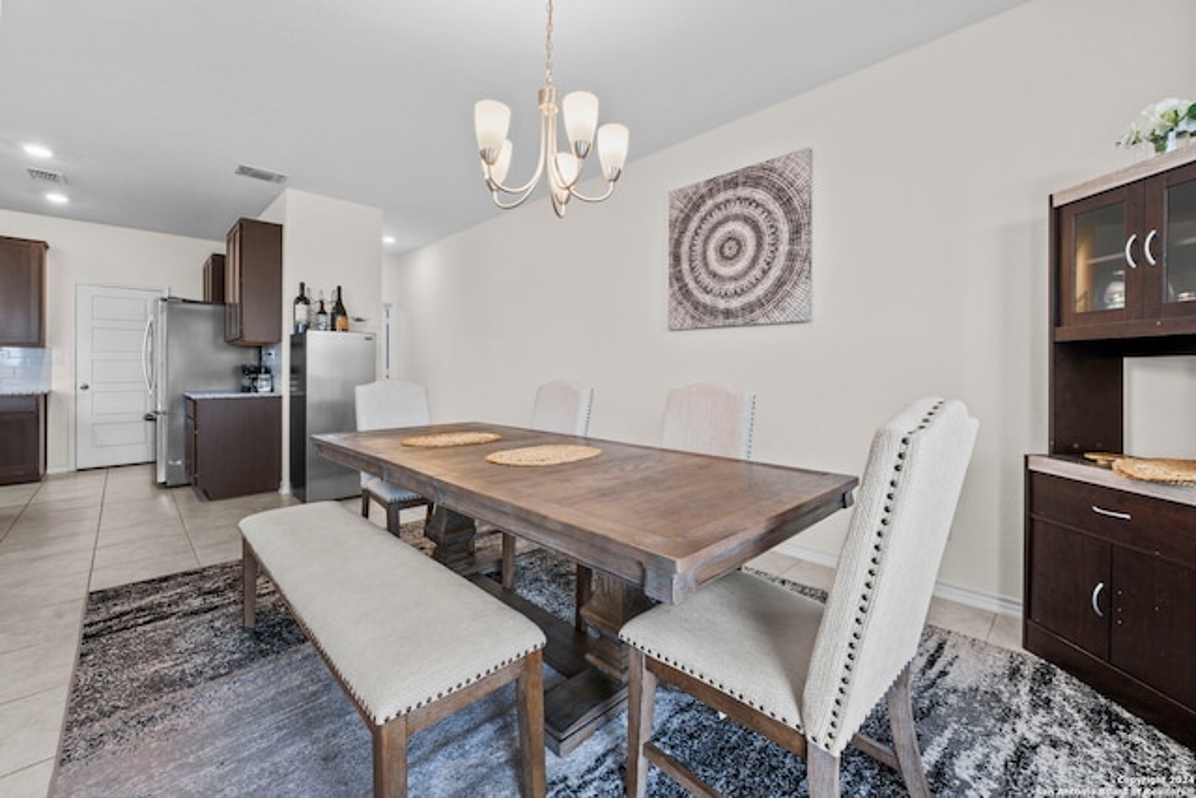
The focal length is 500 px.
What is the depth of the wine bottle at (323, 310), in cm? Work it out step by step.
Endpoints: (321, 291), (321, 330)
True size ≈ 33.5 cm
Size in the image = 330 - 291 = 39 px
Distance from the camera = focal length · true size / size in the image = 500 · 33.5 / 39 = 429.5 cm
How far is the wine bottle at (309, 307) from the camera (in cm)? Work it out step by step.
Endpoints: (309, 288), (307, 329)
True size ≈ 35.4 cm
Size in the image = √((309 - 307)² + (329 - 288)²) = 41 px
Distance from the camera = focal length · true size / size in the image = 500 · 35.4 / 41 = 431.7 cm
